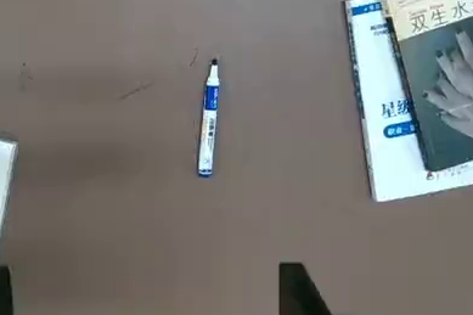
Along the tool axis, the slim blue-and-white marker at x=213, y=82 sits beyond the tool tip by 38cm.
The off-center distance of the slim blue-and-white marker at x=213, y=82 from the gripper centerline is 5cm right.
